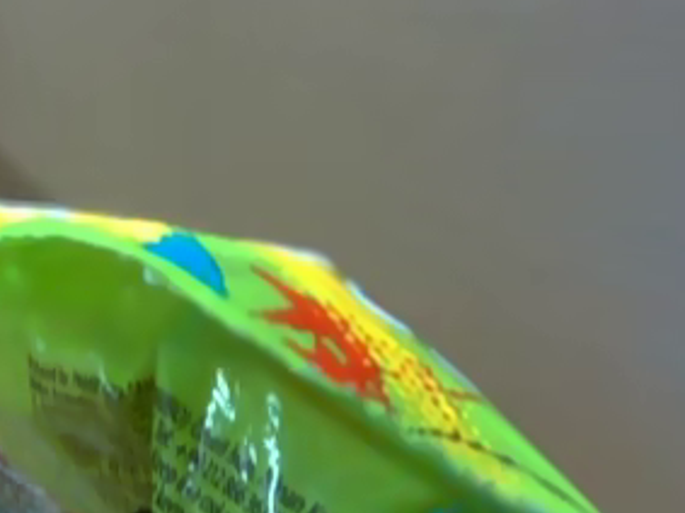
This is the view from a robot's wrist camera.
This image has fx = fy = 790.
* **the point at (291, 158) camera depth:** 29.3 cm
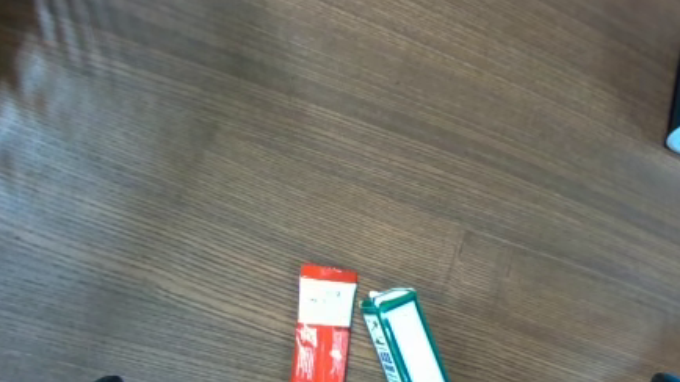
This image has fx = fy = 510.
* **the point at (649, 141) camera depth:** 36.2 cm
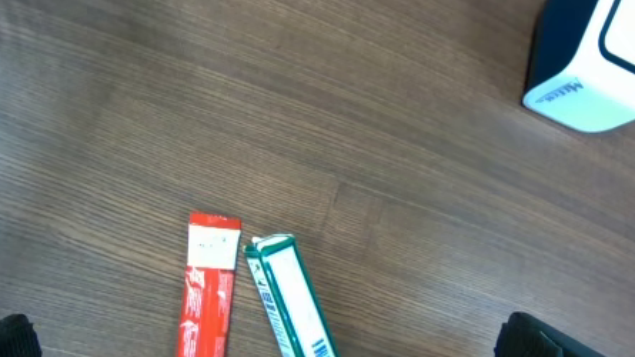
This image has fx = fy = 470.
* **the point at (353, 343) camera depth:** 31.6 cm
